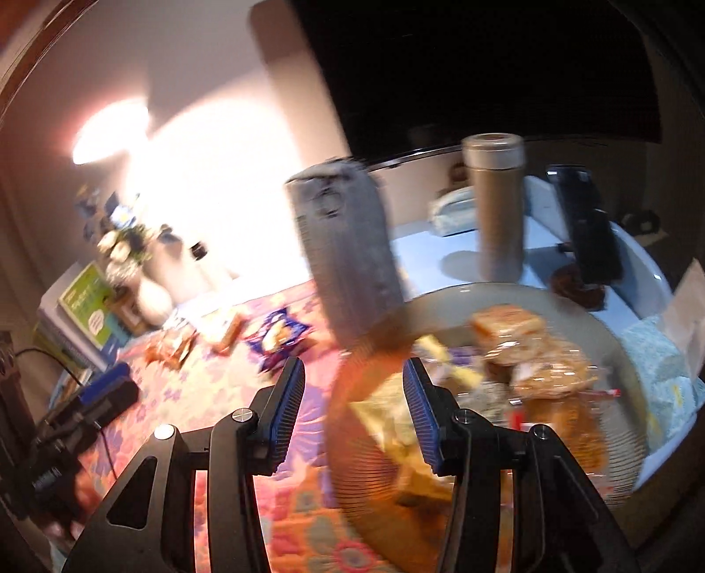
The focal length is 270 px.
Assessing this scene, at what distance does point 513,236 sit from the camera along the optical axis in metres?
0.28

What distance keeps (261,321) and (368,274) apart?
26.0 centimetres

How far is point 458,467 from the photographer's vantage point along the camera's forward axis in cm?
6.1

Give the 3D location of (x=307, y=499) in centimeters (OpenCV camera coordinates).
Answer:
(-3.9, 19.0, 19.7)

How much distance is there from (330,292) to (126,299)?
2.155 feet

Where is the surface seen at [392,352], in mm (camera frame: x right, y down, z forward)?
(40, 55, 249)

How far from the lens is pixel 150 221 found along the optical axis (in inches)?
19.46

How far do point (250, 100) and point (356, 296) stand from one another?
421mm

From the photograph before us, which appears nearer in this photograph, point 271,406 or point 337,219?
point 271,406

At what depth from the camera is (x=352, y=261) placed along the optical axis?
0.24 m

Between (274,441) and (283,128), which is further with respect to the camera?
(283,128)

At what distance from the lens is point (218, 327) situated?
40.9 cm

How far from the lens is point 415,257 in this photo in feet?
1.48

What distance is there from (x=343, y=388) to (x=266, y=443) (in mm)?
143

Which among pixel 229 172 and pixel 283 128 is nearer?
pixel 283 128

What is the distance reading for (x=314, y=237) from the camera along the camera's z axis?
9.63 inches

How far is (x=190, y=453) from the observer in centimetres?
6.1

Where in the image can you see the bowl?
[588,332]
